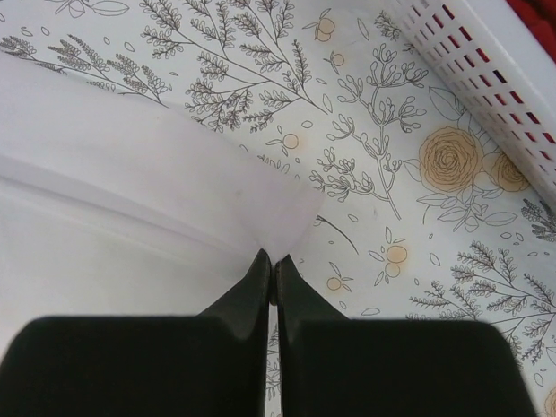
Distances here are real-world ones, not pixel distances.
1. Give an estimate of the distance between the point at <498, 363> and the point at <134, 125>. Reply in plain English.
Best guess: 8.2 in.
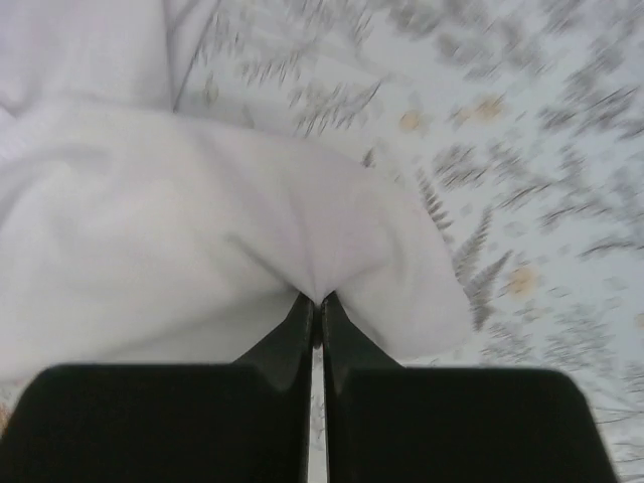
2. Give an estimate of the distance between the point at <564, 280> and the point at <355, 78>. Reply in plain English.
Best guess: 6.3 in.
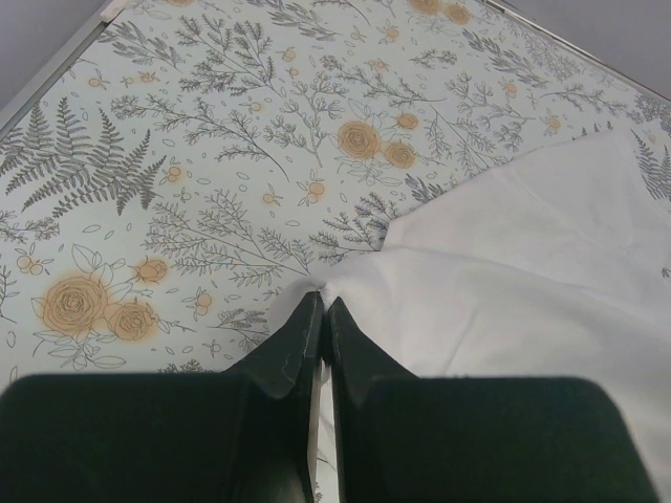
3. Give an estimate of the distance between the point at <175, 156> and the point at <352, 124>. Reply in plain English.
Best guess: 6.3 in.
